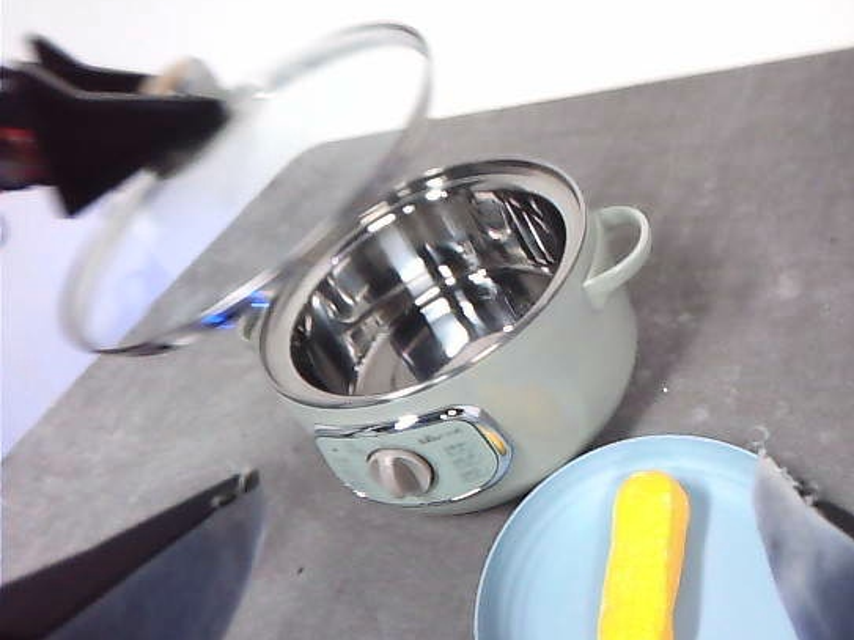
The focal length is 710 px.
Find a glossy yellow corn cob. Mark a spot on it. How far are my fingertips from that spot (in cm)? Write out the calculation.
Where the fingertips would meet: pixel (515, 488), depth: about 13.4 cm
Glossy yellow corn cob: pixel (651, 502), depth: about 38.9 cm
Ahead = object depth - fingertip depth = 38.9 - 13.4 = 25.5 cm
Right of the fingertips: about 7.5 cm
Down from the fingertips: about 5.7 cm
Total distance = sqrt(ahead^2 + right^2 + down^2) = sqrt(25.5^2 + 7.5^2 + 5.7^2) = 27.2 cm
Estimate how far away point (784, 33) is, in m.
0.71
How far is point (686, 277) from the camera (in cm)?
56.2
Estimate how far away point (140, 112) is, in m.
0.35
